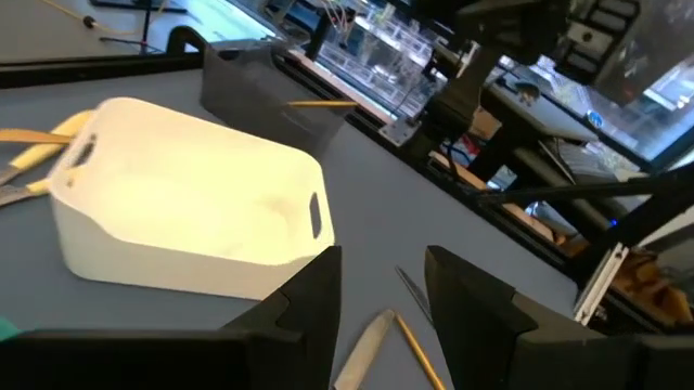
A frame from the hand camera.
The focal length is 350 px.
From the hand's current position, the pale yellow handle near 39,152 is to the left.
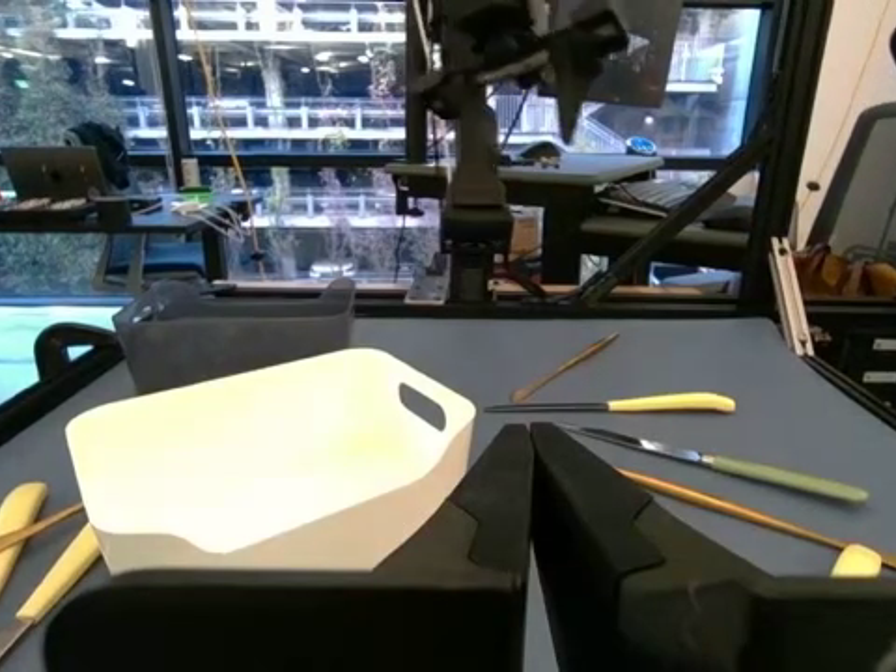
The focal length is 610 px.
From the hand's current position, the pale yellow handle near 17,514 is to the left.
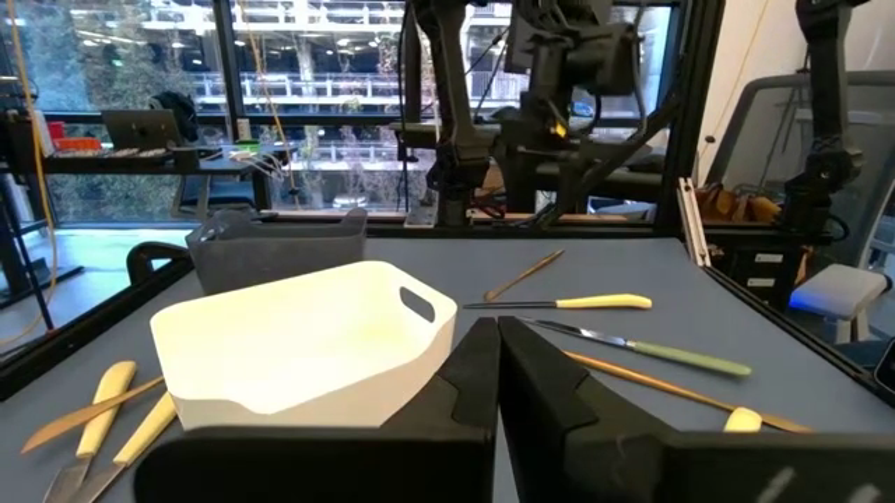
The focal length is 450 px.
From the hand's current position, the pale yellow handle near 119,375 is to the left.
